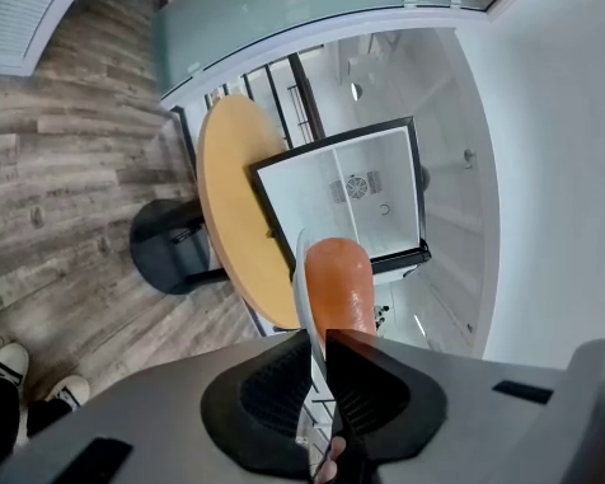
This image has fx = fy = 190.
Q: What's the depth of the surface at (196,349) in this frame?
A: Around 978 millimetres.
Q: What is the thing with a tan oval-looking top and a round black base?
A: A pedestal table
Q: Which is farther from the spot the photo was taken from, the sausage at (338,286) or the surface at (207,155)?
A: The surface at (207,155).
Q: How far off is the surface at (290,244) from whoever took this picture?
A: Around 629 millimetres.
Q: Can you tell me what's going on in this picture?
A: A gripper with black fingers is holding up a rounded orange object and a thin pale item near a round table, in a room with wood-look flooring and white walls.
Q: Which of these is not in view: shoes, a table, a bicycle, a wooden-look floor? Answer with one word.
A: Bicycle
